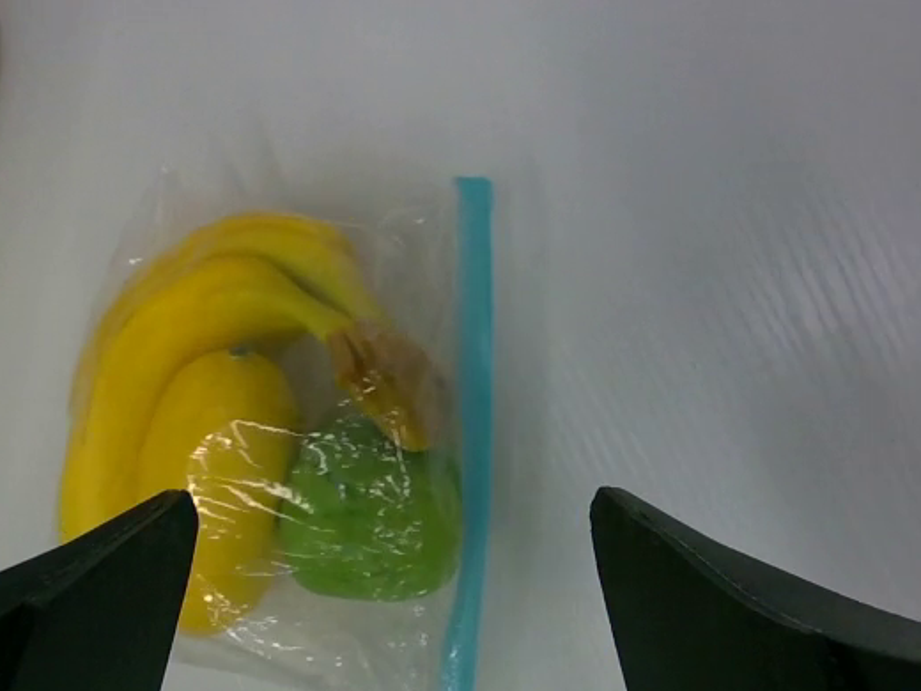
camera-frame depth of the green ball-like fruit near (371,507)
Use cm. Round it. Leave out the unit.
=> 22
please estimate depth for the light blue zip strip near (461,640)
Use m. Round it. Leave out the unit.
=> 0.27
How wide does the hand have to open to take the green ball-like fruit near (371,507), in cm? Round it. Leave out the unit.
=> 6
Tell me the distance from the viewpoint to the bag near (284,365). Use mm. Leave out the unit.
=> 231
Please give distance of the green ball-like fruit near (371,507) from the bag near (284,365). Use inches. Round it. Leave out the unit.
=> 2
